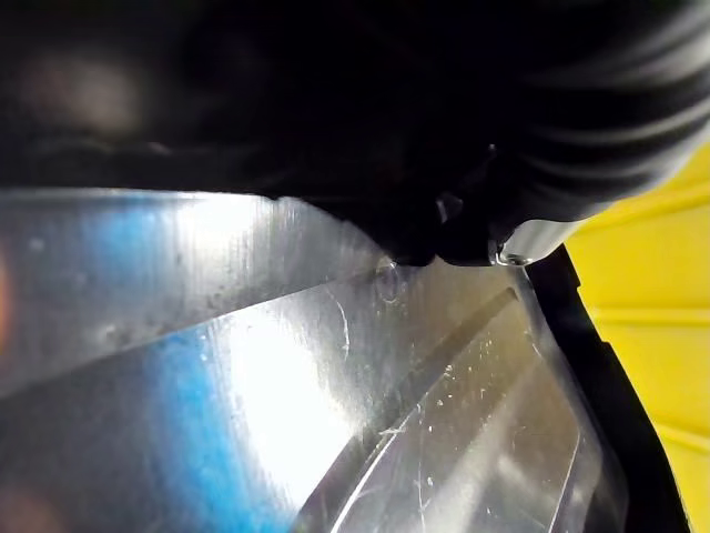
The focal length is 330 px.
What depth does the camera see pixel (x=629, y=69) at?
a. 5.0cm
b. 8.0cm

b

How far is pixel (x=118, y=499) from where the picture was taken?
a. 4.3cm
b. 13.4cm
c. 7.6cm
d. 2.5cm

c

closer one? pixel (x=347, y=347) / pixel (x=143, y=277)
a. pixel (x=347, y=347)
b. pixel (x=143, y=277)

b

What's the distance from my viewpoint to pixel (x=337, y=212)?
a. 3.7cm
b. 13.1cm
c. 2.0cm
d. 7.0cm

b

